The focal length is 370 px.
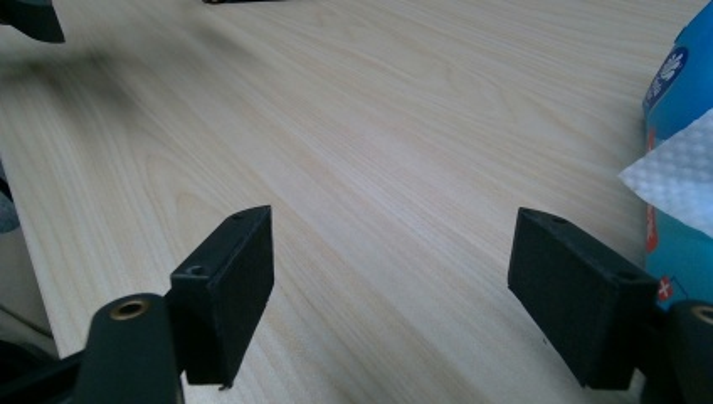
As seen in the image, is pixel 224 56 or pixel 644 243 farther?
pixel 224 56

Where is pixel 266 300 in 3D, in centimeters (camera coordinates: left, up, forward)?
(2.3, -2.5, 9.4)

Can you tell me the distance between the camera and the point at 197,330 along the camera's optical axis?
0.07 metres

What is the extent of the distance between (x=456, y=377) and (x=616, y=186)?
11.9cm

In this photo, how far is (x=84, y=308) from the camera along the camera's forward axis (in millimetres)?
149

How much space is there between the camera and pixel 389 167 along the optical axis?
18.8cm

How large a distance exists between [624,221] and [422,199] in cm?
8.6

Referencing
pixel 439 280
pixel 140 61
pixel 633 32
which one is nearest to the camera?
pixel 439 280

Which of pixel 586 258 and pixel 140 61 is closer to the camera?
pixel 586 258

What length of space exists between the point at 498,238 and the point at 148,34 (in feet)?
1.10

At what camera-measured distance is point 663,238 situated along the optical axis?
0.395ft

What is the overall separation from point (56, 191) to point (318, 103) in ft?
0.50

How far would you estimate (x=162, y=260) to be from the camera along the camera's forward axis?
0.531 feet

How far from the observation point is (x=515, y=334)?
0.13 m

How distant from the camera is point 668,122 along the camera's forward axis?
14.3 cm

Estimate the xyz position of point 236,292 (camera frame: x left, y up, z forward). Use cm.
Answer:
(2.5, -1.8, 7.5)

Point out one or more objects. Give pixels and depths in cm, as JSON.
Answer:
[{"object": "pack", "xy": [685, 93], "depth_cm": 13.9}]

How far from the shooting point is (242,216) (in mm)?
91
